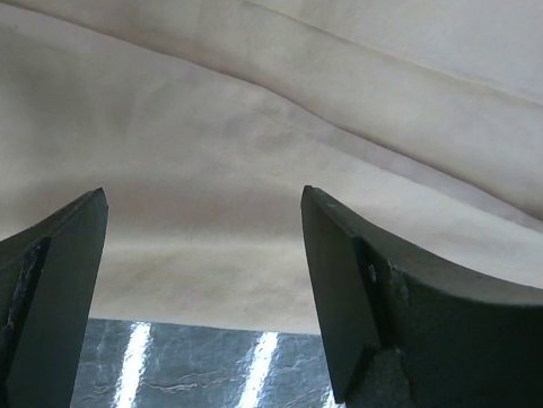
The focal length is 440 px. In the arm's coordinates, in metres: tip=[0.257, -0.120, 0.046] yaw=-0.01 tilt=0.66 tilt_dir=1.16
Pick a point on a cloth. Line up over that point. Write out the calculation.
Cloth: pixel (285, 55)
Going straight down, the gripper lands at: (178, 167)
Gap right in the picture ≈ 0.046 m
Gap up in the picture ≈ 0.044 m
Picture right, in the arm's axes = (cos(yaw), sin(yaw)) = (cos(-0.01), sin(-0.01)) = (1.000, -0.010)
Picture up, in the arm's axes = (-sin(yaw), cos(yaw)) = (0.010, 1.000)
Move = gap right * picture right + gap up * picture up = 0.046 * (1.000, -0.010) + 0.044 * (0.010, 1.000) = (0.046, 0.044) m
Target = tip + move = (0.257, -0.120) + (0.046, 0.044) = (0.303, -0.076) m
Length of the move = sqrt(0.046^2 + 0.044^2) = 0.064 m
Already lined up (within 0.02 m)? 0.064 >= 0.02, so no
